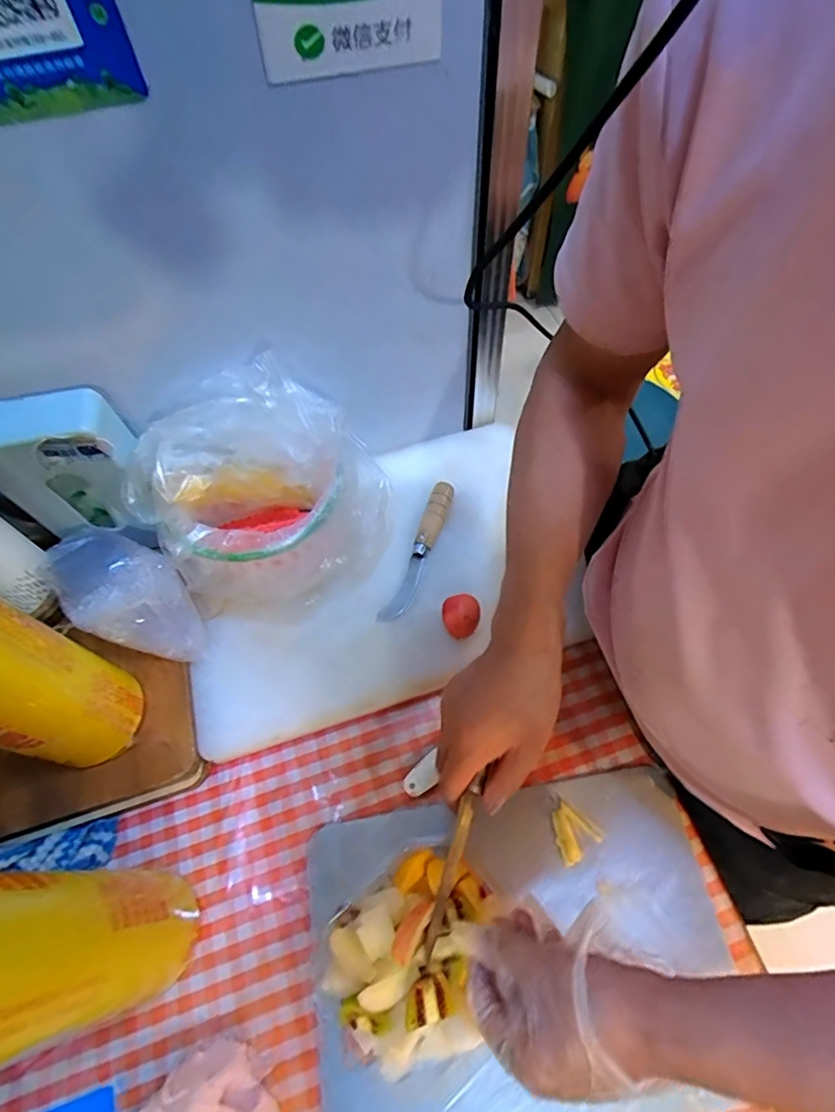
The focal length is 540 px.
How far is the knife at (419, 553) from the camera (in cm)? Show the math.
Opposite edges: (449, 483), (389, 622)
True size across the line of sight ≈ 16.9 cm
Size in pixels = √((449 − 389)² + (622 − 483)²) = 151 px
Distance = focal length × true size ÷ size in pixels = 540 × 16.9 ÷ 151 = 60.4 cm
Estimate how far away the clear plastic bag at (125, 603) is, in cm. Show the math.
Opposite edges: (45, 557), (203, 628)
True size across the line of sight ≈ 17.4 cm
Size in pixels = √((203 − 45)² + (628 − 557)²) = 173 px
Distance = focal length × true size ÷ size in pixels = 540 × 17.4 ÷ 173 = 54.3 cm
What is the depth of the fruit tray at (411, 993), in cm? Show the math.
Opposite edges: (408, 852), (407, 1075)
True size across the line of sight ≈ 17.8 cm
Size in pixels = √((408 − 407)² + (1075 − 852)²) = 223 px
Distance = focal length × true size ÷ size in pixels = 540 × 17.8 ÷ 223 = 43.1 cm
